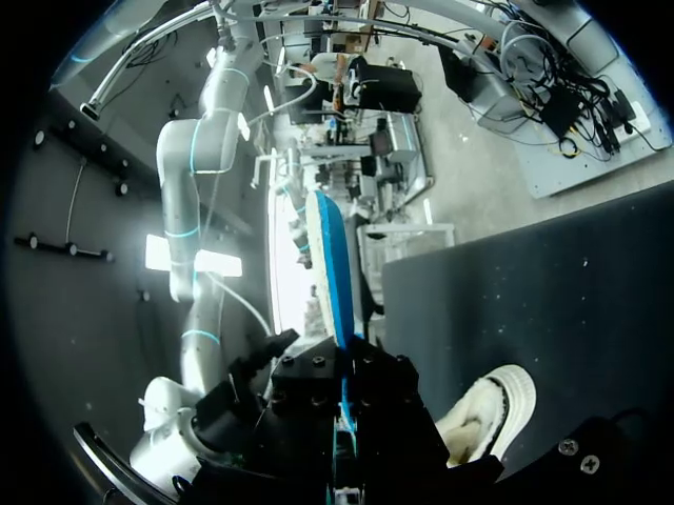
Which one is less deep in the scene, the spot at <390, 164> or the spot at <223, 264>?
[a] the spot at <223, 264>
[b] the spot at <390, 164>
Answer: [b]
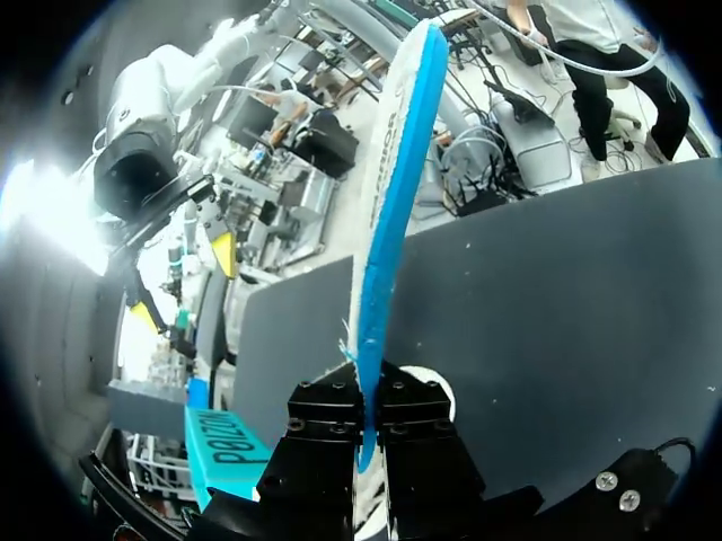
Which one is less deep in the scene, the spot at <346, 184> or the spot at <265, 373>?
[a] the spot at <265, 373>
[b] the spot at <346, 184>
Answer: [a]
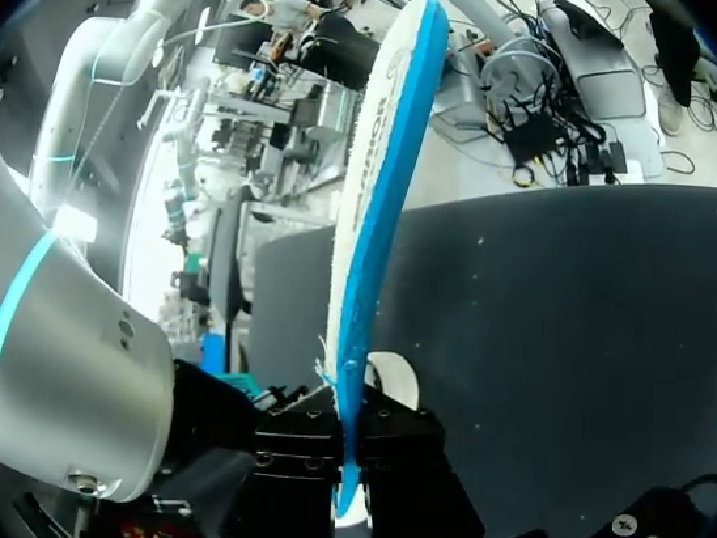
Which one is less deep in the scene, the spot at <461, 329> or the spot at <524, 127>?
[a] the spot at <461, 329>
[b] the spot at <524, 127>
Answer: [a]
